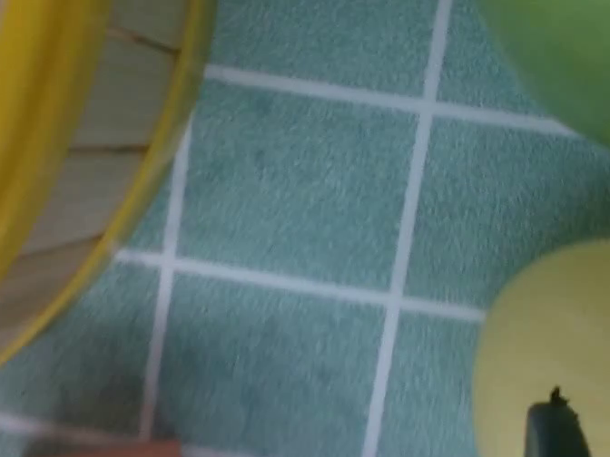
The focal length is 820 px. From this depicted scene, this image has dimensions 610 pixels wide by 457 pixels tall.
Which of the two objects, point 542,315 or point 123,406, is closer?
point 542,315

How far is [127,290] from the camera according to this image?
0.610 feet

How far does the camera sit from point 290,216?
0.178m

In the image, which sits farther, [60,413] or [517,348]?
[60,413]

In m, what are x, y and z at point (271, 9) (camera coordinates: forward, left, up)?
(0.176, 0.007, 0.046)

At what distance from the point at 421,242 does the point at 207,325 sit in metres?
0.051

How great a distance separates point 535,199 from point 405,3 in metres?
0.048

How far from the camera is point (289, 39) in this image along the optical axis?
176 millimetres

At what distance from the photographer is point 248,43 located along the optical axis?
0.583ft

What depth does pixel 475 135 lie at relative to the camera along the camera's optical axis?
16.8 centimetres

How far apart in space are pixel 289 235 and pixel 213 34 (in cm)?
4.6

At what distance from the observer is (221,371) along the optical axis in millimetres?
182

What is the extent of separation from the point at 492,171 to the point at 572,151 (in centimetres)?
1.6

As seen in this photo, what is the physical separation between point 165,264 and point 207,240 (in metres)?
0.011

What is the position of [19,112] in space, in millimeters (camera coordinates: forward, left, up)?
(129, 43, 17)

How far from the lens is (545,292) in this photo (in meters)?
0.138

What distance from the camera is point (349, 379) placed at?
0.576 ft

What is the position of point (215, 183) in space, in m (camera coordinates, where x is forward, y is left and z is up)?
(0.181, 0.019, 0.010)

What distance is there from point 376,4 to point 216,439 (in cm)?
10.0

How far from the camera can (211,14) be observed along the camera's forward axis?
0.175m
